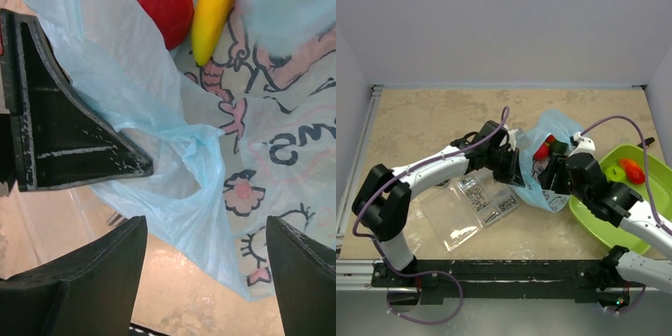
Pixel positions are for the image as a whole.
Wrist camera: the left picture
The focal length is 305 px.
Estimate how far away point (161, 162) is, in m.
0.218
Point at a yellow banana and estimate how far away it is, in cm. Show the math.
Pixel: (211, 29)
Opposite edges: (192, 25), (220, 34)
Size in the image = √((220 − 192)² + (34 − 25)²) = 29 px
True size ≈ 2.9 cm
Depth = focal length × true size ÷ size in the image = 305 × 2.9 ÷ 29 = 30.5 cm
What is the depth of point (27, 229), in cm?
43.9
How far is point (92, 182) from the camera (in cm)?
20.2
